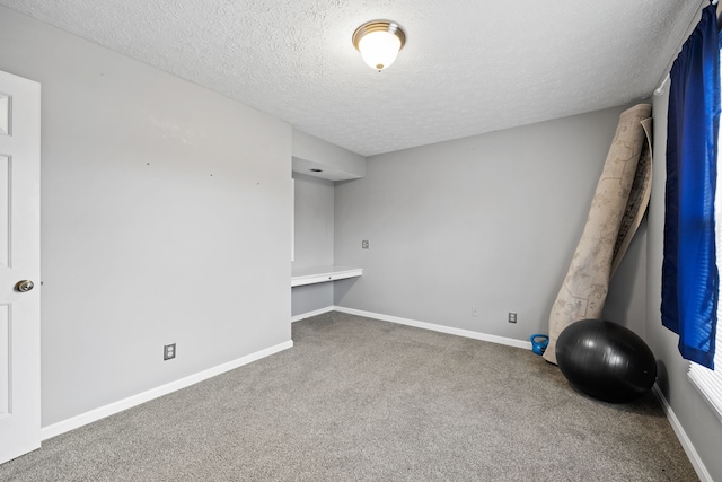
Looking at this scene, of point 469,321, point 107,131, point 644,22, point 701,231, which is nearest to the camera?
point 701,231

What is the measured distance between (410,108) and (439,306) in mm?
2412

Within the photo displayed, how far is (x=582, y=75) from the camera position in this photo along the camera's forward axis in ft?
7.57

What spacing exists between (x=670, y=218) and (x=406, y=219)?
8.89ft

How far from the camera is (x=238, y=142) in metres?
2.84

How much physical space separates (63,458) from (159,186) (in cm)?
173

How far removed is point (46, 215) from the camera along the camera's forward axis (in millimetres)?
1831

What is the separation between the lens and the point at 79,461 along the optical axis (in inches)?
65.1

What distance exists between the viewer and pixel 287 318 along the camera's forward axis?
10.9 feet

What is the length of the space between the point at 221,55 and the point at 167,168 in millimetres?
928

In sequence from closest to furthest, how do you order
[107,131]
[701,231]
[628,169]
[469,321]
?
[701,231]
[107,131]
[628,169]
[469,321]

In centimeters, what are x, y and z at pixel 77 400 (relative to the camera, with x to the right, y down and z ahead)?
(-181, 101, 196)

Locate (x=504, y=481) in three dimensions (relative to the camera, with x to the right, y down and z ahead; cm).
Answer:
(71, 119, 152)

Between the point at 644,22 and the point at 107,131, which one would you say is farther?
the point at 107,131

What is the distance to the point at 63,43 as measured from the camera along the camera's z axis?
1895 mm

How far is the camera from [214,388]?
2439mm

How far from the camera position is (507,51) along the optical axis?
79.4 inches

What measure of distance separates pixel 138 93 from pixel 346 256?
3267 mm

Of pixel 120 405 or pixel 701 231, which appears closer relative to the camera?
pixel 701 231

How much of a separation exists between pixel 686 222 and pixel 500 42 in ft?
4.69

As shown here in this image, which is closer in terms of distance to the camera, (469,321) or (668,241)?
(668,241)

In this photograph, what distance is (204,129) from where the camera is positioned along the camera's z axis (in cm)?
259

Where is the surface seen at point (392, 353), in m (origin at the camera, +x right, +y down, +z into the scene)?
(0.32, 1.17, 3.18)
